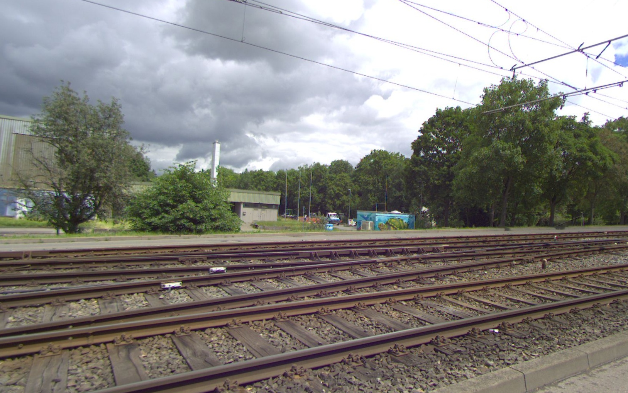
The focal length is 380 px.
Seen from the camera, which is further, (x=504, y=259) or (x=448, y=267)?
(x=504, y=259)

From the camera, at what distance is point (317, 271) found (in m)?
7.88

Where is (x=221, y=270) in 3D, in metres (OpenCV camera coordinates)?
(-1.83, 1.41, 7.54)

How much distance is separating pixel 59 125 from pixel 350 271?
17.6 meters

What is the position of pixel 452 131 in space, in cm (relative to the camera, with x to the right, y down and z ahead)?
(1436, -647, 3904)

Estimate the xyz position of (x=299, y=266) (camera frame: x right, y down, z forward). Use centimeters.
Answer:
(-30, 138, 772)

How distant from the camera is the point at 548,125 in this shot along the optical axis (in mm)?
24739

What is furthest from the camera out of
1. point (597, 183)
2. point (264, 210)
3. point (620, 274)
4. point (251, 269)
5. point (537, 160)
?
point (264, 210)

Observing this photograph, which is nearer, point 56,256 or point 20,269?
point 20,269

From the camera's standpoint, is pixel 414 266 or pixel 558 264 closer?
pixel 414 266

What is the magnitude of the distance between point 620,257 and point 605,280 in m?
4.62

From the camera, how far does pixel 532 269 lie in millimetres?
8533

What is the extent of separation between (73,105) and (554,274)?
70.2 feet

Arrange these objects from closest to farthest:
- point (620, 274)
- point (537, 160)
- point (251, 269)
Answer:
point (251, 269)
point (620, 274)
point (537, 160)

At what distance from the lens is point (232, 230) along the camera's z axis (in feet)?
54.6

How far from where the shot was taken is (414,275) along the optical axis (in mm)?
7423

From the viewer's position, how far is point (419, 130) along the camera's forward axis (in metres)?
42.4

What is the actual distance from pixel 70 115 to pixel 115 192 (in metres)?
4.19

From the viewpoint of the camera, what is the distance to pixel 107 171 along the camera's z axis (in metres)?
18.7

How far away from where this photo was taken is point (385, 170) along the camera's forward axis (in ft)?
259

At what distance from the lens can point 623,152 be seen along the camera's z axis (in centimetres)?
3301

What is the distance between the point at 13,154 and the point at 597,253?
4936 cm

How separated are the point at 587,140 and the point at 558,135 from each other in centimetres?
195
